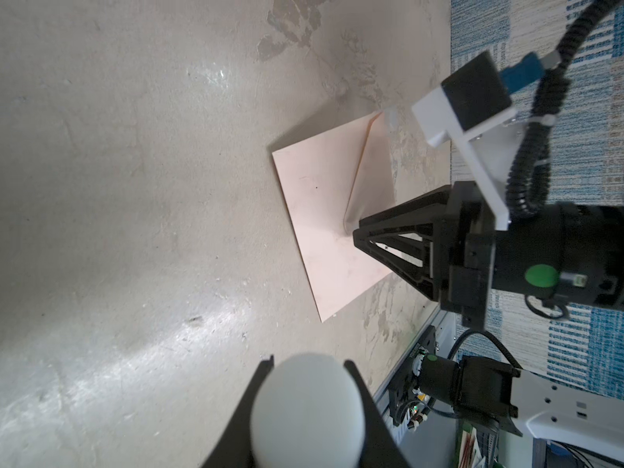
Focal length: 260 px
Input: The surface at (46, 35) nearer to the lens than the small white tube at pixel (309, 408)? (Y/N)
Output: N.
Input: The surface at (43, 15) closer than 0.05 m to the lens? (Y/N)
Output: N.
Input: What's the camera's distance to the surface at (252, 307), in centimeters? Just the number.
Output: 19.8
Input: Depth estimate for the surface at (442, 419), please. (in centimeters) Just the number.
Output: 63.0
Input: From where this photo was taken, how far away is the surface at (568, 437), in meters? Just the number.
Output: 0.307
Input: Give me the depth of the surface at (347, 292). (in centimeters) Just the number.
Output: 29.6
